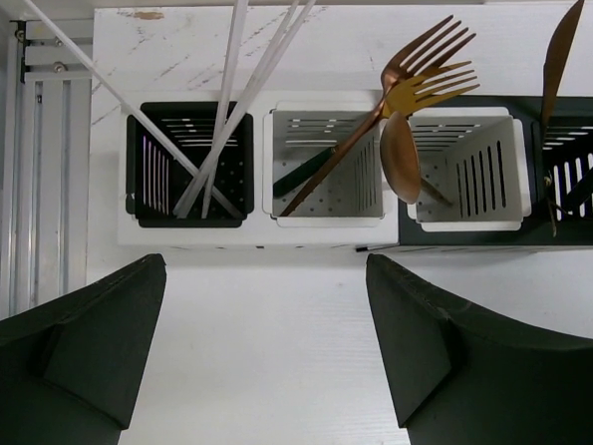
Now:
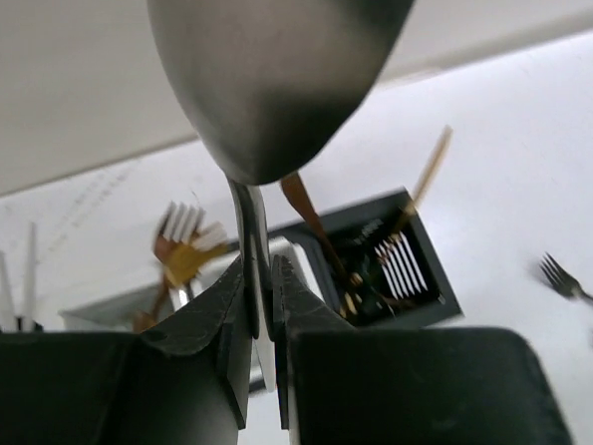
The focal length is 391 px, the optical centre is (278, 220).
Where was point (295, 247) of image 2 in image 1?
[514, 122]
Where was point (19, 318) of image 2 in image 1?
[235, 103]
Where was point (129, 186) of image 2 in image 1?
[308, 30]
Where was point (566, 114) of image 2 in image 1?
out of view
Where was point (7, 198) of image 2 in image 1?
[189, 8]
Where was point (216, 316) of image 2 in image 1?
on the gripper
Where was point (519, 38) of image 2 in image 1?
out of view
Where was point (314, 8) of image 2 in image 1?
out of view
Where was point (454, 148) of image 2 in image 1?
out of view
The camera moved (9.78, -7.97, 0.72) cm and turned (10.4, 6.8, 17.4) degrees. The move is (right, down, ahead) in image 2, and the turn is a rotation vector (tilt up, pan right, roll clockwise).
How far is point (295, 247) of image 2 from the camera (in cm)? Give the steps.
Match in image 1: (514, 122)
Lens distortion: small
Corrected for the turn = (514, 122) rotated by (-10.4, -6.8, -17.4) degrees = (422, 145)
Disparity in x = 422 − 295 = 127 px
Pixels from centre = 422 − 278 = 144 px
Depth = (focal length × move right − pixels from centre × move ahead) / disparity = (391 × 9.78 − 144 × 0.72) / 127 = (3823.98 − 103.68) / 127 = 3720.3 / 127 = 29.3 cm
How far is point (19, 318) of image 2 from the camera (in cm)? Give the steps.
Match in image 1: (235, 103)
Lens distortion: small
Corrected for the turn = (235, 103) rotated by (-10.4, -6.8, -17.4) degrees = (168, 199)
Disparity in x = 168 − 19 = 149 px
Pixels from centre = 168 − 278 = -110 px
Depth = (focal length × move right − pixels from centre × move ahead) / disparity = (391 × 9.78 − (-110) × 0.72) / 149 = (3823.98 − (-79.2)) / 149 = 3903.18 / 149 = 26.2 cm
